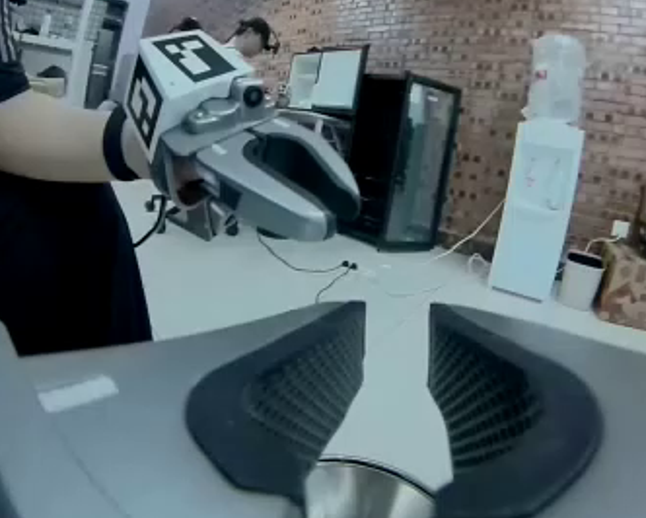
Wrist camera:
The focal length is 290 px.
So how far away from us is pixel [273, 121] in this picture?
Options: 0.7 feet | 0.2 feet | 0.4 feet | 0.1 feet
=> 0.7 feet
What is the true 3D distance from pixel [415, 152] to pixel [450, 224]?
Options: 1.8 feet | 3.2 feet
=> 1.8 feet
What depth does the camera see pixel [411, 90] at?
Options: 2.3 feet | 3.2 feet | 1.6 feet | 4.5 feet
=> 4.5 feet
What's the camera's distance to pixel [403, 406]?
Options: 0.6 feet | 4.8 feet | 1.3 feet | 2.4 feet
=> 2.4 feet
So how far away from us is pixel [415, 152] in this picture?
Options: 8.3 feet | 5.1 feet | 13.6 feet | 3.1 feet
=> 5.1 feet
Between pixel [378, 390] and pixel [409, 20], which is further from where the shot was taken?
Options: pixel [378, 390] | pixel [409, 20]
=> pixel [409, 20]
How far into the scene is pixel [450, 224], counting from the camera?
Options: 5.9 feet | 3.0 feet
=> 5.9 feet
